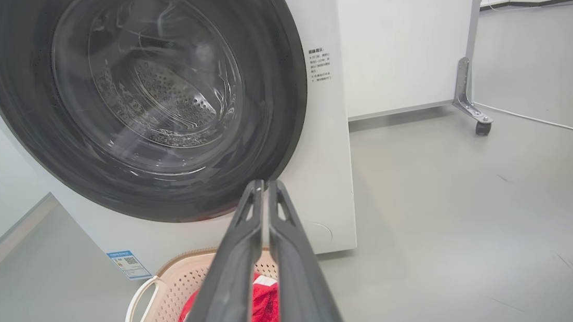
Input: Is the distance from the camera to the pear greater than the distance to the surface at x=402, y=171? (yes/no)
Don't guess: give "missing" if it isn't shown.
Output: missing
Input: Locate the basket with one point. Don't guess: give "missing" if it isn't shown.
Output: x=171, y=286
